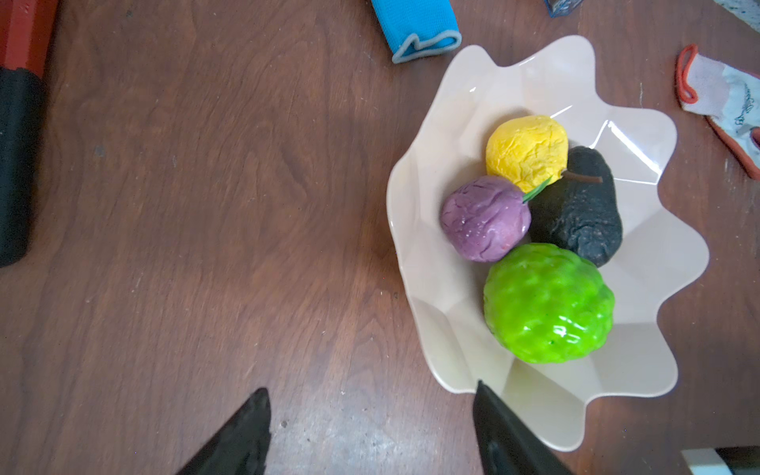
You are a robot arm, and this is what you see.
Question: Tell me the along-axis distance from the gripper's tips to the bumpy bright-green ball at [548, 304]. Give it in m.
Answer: ~0.068 m

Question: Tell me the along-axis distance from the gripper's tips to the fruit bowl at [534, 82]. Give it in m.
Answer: ~0.173 m

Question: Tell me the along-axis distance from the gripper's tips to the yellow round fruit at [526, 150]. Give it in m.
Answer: ~0.134 m

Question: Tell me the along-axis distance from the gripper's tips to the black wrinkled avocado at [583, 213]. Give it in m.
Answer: ~0.123 m

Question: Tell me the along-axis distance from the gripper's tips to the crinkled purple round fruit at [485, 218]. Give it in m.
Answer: ~0.103 m

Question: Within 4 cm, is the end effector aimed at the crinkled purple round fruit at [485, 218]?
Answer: no

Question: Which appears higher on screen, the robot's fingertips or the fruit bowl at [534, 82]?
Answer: the fruit bowl at [534, 82]

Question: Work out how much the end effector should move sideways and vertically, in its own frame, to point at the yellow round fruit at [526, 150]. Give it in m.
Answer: right: 0.110 m, up: 0.058 m

